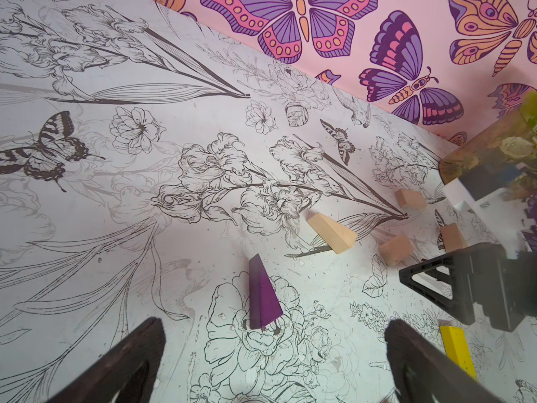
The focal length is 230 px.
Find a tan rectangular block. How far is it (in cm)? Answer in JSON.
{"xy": [334, 233], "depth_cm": 29.5}
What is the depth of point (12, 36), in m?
0.253
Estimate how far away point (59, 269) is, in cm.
18.6
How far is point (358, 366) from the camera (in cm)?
25.8
